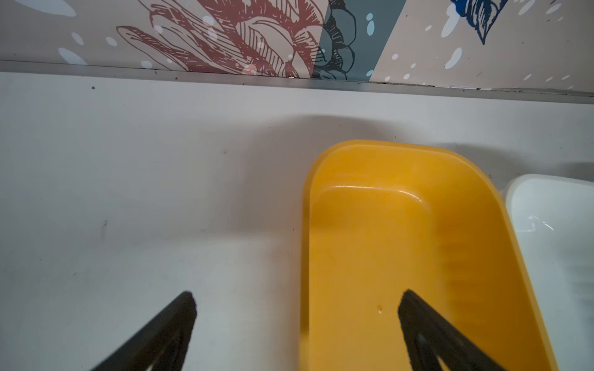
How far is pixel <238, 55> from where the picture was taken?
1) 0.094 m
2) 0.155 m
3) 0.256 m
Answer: 3) 0.256 m
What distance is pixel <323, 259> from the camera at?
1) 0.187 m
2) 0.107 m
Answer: 1) 0.187 m
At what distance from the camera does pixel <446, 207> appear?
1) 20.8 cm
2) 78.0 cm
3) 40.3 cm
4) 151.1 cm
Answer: 1) 20.8 cm
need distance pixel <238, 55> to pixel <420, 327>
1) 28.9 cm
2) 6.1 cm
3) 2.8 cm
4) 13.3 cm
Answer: 1) 28.9 cm
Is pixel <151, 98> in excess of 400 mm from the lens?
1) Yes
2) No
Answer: 2) No
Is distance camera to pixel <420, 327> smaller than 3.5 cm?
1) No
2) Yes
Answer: 1) No
